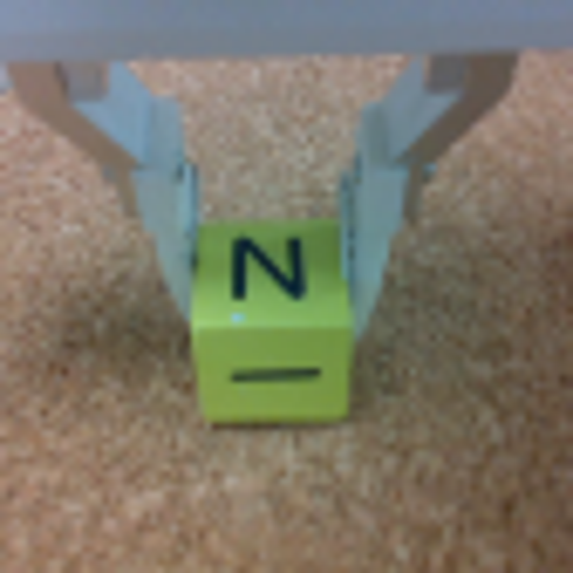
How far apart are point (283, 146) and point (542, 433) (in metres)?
0.132

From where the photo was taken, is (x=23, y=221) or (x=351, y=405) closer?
(x=351, y=405)

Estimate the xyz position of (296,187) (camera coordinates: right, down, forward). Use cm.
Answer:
(0.1, -3.3, 23.8)

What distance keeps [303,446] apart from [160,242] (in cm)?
6.0

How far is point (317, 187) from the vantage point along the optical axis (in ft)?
0.780

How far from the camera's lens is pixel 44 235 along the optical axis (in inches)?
8.97

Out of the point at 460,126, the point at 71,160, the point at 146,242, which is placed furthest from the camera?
the point at 71,160

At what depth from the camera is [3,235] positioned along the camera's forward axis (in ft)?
0.750

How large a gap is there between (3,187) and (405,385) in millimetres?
152

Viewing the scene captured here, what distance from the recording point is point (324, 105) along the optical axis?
268 millimetres

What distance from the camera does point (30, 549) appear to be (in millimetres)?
160

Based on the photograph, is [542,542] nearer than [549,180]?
Yes

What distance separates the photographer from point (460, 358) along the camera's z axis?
0.621ft

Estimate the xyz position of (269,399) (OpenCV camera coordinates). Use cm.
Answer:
(-0.6, 2.9, 18.3)

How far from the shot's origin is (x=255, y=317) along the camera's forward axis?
0.165 metres

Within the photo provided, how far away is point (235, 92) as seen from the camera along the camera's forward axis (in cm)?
27.6

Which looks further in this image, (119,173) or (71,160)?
(71,160)

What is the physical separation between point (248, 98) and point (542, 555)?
0.188m

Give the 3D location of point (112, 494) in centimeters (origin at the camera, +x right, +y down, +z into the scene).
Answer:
(-4.2, 4.8, 16.7)

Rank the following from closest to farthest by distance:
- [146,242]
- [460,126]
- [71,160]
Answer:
1. [460,126]
2. [146,242]
3. [71,160]

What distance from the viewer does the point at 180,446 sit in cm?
17.5

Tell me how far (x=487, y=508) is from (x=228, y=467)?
60 mm

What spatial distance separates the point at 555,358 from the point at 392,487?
58mm
